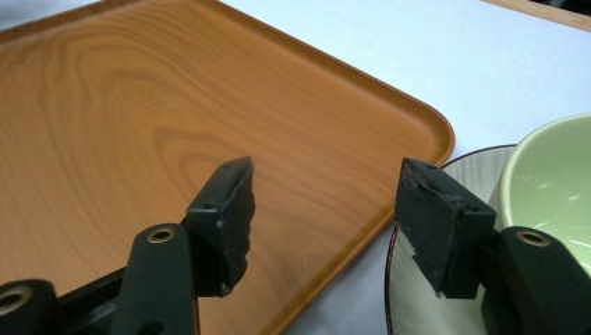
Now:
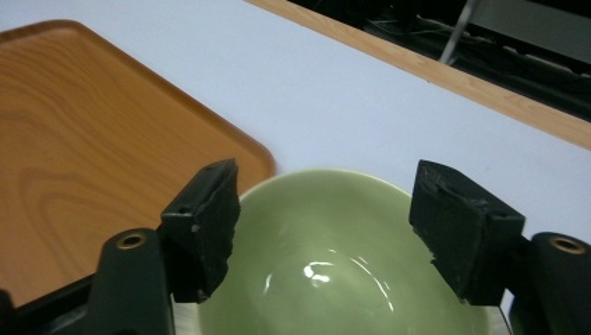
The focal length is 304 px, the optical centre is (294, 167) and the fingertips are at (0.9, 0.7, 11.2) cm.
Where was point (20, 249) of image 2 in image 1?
[168, 212]
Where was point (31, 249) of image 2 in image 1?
[180, 213]
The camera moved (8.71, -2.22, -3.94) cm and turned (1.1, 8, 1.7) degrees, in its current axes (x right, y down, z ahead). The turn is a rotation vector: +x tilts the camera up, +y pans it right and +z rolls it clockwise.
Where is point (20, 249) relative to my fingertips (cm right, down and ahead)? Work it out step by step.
Same point in image 1: (168, 212)
Lens distortion: small
Without the rotation = (168, 212) rotated by (-1.1, -8, -1.7) degrees = (116, 226)
Shift in x = 116 − 20 = 96 px
Pixels from centre = 116 − 294 = -178 px
Depth = (focal length × move right − pixels from centre × move ahead) ÷ shift = (304 × 8.71 − (-178) × (-3.94)) ÷ 96 = (2647.84 − 701.32) ÷ 96 = 1946.52 ÷ 96 = 20.3 cm
Right of the camera ≈ -18.5 cm
Down from the camera ≈ 5.5 cm
From the fingertips = (right, down, depth) − fingertips = (-18.5, 5.5, 20.3) − (0.9, 0.7, 11.2) = (-19.4, 4.8, 9.1) cm
Between the fingers? no
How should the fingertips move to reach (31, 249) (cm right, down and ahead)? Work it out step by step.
Same point in image 1: (180, 213)
Lens distortion: small
Without the rotation = (180, 213) rotated by (-1.1, -8, -1.7) degrees = (130, 226)
Shift in x = 130 − 31 = 99 px
Pixels from centre = 130 − 294 = -164 px
Depth = (focal length × move right − pixels from centre × move ahead) ÷ shift = (304 × 8.71 − (-164) × (-3.94)) ÷ 99 = (2647.84 − 646.16) ÷ 99 = 2001.68 ÷ 99 = 20.2 cm
Right of the camera ≈ -17.7 cm
Down from the camera ≈ 5.5 cm
From the fingertips = (right, down, depth) − fingertips = (-17.7, 5.5, 20.2) − (0.9, 0.7, 11.2) = (-18.6, 4.8, 9.0) cm
Between the fingers? no
